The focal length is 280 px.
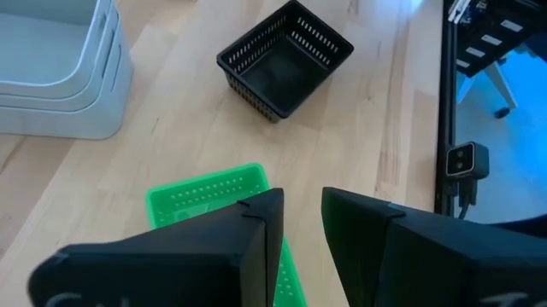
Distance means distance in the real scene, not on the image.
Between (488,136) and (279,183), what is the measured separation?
1.574 m

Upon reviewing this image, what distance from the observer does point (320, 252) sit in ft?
1.116

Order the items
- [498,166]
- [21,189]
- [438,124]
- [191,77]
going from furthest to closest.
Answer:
[498,166] > [438,124] > [191,77] > [21,189]

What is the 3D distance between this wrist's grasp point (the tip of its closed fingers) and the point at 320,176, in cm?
26.8

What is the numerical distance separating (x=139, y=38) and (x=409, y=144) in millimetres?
422

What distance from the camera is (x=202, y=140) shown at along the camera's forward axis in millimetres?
353

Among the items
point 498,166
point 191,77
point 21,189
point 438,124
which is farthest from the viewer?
point 498,166

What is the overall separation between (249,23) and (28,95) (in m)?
0.304

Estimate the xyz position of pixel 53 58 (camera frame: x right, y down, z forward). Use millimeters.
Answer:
(-262, -116, 322)

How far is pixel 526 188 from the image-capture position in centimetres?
139.6

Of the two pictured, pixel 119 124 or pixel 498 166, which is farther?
pixel 498 166

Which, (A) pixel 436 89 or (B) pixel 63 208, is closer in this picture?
(B) pixel 63 208

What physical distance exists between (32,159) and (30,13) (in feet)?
0.558

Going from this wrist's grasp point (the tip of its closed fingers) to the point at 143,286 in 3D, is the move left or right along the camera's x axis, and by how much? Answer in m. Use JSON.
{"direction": "left", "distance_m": 0.028}

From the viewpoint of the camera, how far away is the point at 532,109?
5.182 feet

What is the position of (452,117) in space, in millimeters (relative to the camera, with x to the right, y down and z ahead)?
(292, -65, 453)

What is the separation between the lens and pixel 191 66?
38.2cm

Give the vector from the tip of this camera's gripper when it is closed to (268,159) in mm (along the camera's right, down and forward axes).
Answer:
(-19, -15, 254)

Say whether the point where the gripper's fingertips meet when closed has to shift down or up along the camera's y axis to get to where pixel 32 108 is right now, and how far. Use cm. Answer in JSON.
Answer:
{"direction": "up", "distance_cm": 6.2}

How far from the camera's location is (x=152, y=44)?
1.248 feet

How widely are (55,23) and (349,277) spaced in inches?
16.79

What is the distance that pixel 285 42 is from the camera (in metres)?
0.428

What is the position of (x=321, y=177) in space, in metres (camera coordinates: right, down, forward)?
(0.062, 0.028, 0.373)

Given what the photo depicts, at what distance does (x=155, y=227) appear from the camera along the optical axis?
0.251 m

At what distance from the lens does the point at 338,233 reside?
87 millimetres

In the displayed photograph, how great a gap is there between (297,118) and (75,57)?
284mm

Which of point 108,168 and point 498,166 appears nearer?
point 108,168
